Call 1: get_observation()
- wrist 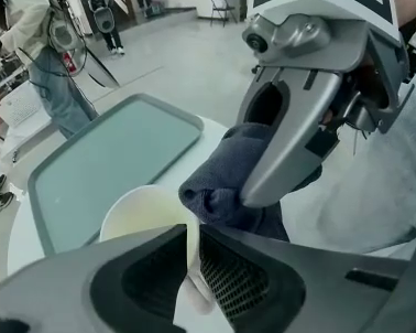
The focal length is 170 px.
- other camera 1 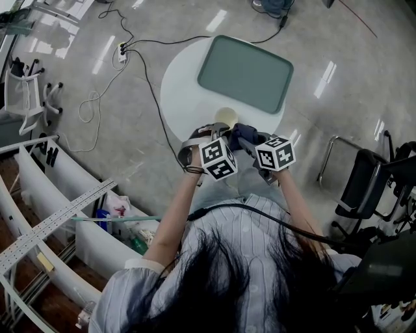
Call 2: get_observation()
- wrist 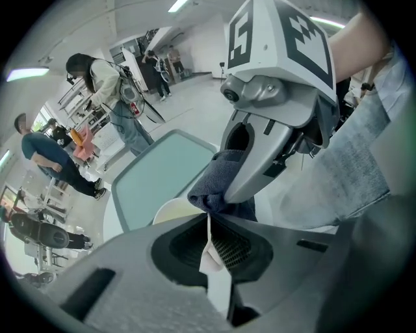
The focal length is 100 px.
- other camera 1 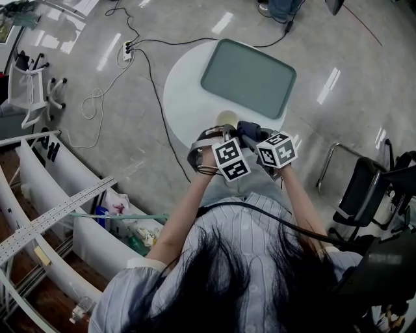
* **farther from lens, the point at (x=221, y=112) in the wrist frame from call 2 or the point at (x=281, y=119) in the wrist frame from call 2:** the point at (x=221, y=112) in the wrist frame from call 2
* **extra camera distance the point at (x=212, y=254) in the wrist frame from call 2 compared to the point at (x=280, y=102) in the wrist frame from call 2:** 80 millimetres
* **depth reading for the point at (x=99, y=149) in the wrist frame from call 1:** 295 millimetres
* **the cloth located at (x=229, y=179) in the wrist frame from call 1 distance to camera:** 128 millimetres
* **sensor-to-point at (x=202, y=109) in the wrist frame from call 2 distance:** 2009 millimetres
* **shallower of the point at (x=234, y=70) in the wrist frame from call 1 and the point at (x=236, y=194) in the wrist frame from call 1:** the point at (x=236, y=194) in the wrist frame from call 1
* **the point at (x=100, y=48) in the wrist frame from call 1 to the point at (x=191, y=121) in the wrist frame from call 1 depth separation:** 2306 millimetres
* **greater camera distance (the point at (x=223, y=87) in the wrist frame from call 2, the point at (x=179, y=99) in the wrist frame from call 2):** the point at (x=179, y=99) in the wrist frame from call 2
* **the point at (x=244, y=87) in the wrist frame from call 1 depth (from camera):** 1679 millimetres
